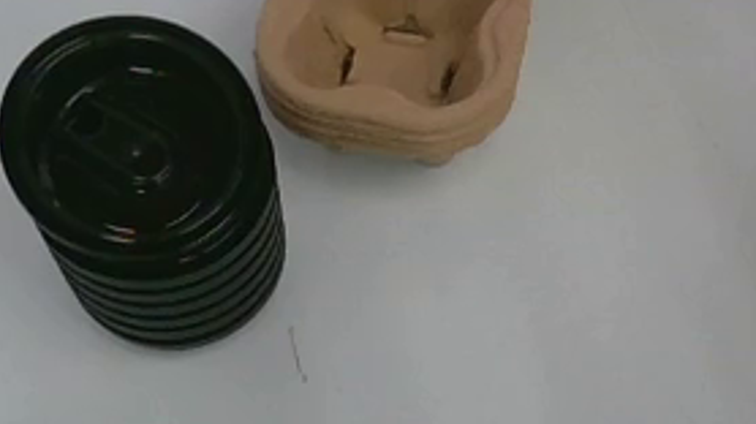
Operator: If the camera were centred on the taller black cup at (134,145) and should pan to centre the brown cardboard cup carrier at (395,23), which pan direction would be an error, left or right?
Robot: Left.
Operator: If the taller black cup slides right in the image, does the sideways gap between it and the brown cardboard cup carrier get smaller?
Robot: Yes.
